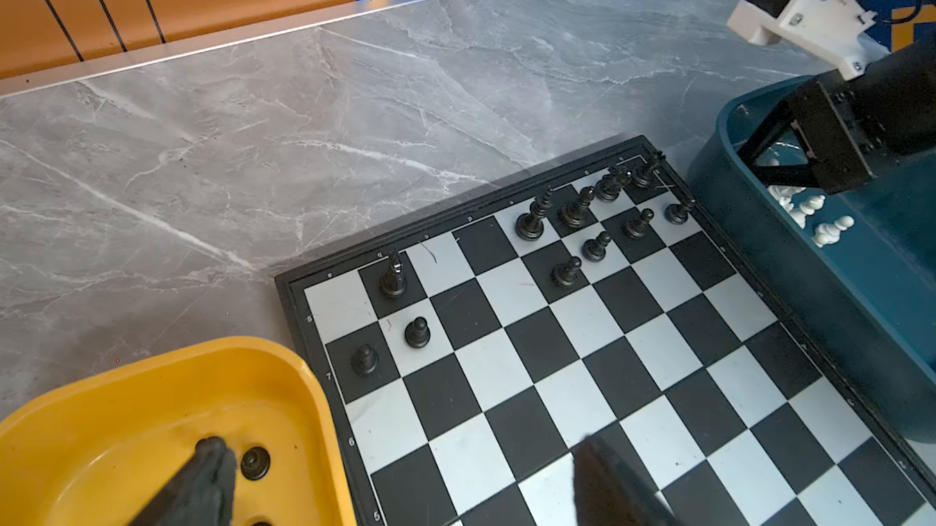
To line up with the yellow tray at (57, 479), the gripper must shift left.
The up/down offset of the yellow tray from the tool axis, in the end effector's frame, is 14.2 cm down.
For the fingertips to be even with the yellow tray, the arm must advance 9.6 cm.
